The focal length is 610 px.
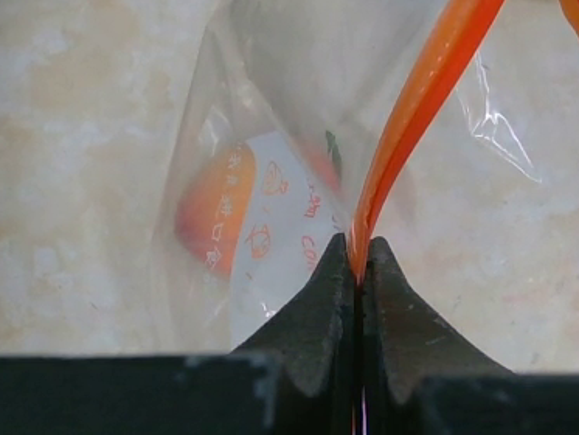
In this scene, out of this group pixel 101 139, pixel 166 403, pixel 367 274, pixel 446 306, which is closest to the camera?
pixel 166 403

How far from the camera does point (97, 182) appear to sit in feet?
1.182

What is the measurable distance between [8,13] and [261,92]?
0.536 ft

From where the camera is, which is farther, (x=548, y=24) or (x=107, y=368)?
(x=548, y=24)

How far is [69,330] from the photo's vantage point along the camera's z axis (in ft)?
1.147

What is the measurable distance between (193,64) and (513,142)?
19.8 centimetres

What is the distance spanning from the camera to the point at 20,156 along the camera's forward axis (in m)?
0.365

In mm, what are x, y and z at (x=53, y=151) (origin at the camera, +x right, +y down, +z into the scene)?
(-135, -39, 364)

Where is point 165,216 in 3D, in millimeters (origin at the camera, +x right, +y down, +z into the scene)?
(-70, -1, 356)

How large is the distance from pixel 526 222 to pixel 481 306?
0.056 meters

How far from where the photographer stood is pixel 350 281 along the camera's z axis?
0.375 feet

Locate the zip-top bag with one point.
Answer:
(306, 34)

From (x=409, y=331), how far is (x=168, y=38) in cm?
32.1

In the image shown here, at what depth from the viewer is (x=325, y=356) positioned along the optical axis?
80 mm

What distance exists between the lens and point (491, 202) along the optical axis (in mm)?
346

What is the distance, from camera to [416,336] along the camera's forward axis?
88 millimetres

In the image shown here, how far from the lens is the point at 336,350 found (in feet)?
0.275

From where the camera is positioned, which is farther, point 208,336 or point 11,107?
point 11,107

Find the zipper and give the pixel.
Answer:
[452, 34]
